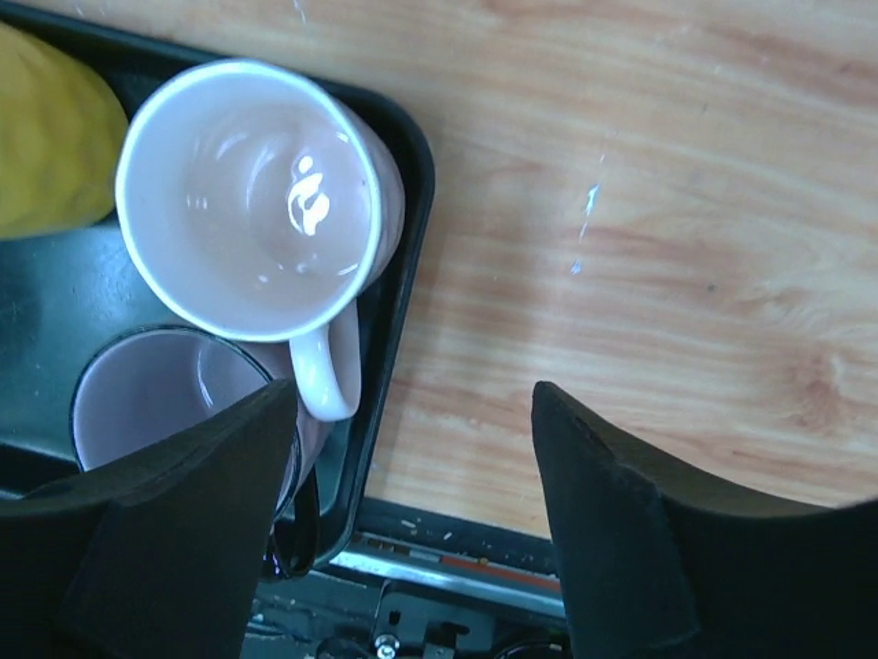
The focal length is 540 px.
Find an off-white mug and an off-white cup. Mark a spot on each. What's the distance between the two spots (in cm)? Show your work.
Off-white mug: at (236, 136), depth ~ 19.5 cm
Off-white cup: at (324, 339), depth ~ 18.8 cm
Offset in the image plane ~ 8.2 cm
Depth offset = 19.5 - 18.8 = 0.7 cm
Distance = sqrt(offset in the image plane**2 + depth offset**2) = sqrt(8.2**2 + 0.7**2) = 8.2 cm
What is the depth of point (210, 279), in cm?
19.3
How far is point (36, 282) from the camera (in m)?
0.274
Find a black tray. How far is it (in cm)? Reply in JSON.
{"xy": [74, 291], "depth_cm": 27.4}
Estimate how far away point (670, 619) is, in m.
0.066
